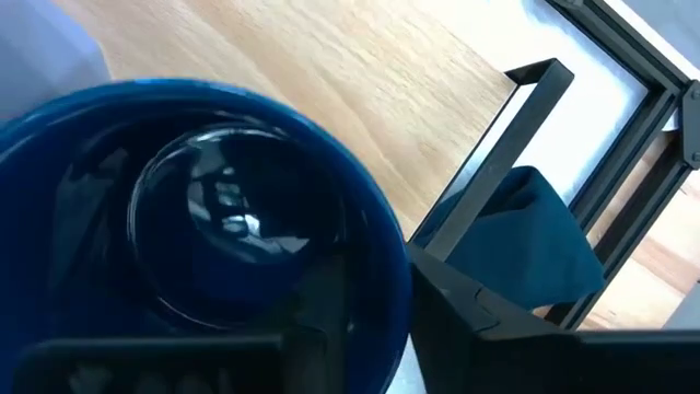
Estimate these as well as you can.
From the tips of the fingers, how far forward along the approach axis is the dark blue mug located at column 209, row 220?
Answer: 0.8 inches
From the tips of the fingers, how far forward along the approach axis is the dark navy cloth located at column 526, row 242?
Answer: 6.4 inches
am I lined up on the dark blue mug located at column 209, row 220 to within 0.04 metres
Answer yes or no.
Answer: no
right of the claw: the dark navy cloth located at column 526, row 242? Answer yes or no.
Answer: yes
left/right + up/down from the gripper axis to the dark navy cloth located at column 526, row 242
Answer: right 5.3 inches, down 3.2 inches
